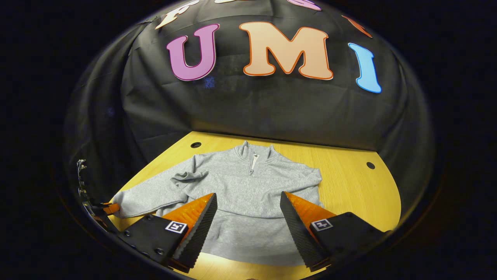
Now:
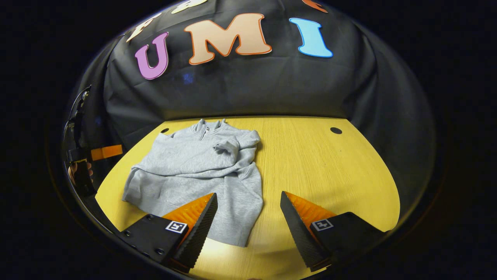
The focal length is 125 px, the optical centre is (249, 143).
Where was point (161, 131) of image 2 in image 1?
[191, 145]
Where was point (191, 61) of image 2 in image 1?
[245, 70]
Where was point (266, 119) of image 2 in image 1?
[313, 149]
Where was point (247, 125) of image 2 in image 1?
[296, 154]
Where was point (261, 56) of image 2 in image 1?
[321, 82]
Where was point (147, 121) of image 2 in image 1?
[171, 128]
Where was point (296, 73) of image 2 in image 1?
[349, 106]
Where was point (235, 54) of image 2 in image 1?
[298, 73]
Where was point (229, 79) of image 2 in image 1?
[285, 100]
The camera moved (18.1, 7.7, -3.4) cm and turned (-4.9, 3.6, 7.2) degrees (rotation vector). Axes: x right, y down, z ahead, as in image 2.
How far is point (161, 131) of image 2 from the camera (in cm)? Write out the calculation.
Same point in image 1: (191, 145)
Lens distortion: too large to triangulate
Estimated depth ≈ 60.1 cm
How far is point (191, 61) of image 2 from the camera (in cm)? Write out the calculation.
Same point in image 1: (245, 70)
Lens distortion: too large to triangulate
Estimated depth ≈ 41.9 cm
